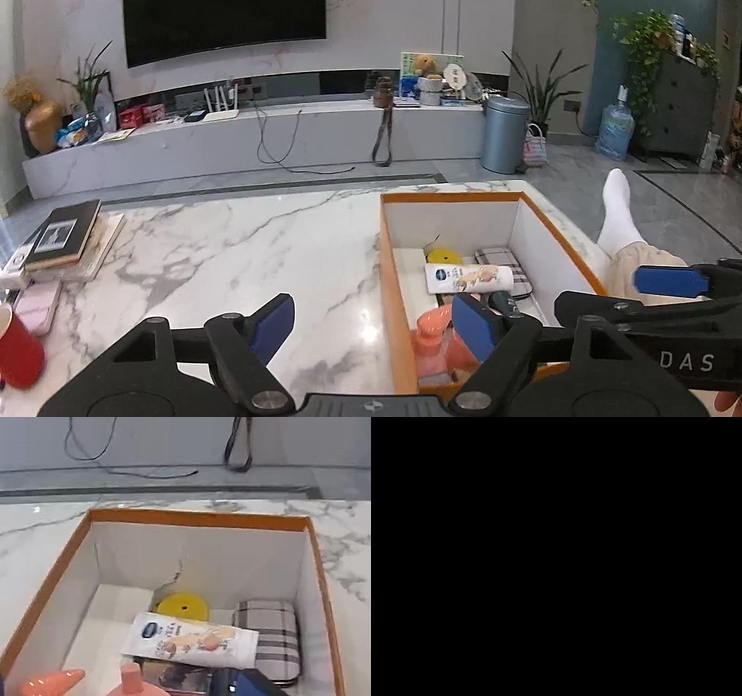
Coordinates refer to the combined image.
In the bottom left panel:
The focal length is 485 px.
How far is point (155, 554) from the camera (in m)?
0.48
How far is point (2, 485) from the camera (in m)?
1.90
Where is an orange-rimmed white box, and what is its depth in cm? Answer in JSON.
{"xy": [200, 520], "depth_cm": 45.3}
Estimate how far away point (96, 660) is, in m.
0.42
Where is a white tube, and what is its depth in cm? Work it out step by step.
Pixel: (194, 638)
Edge pixels: (129, 632), (256, 652)
Span in the image = sqrt((256 - 129)**2 + (652 - 632)**2) = 129 px
Physical span ~ 11.4 cm
Distance from the camera = focal length * physical span / span in the image = 485 * 11.4 / 129 = 42.9 cm
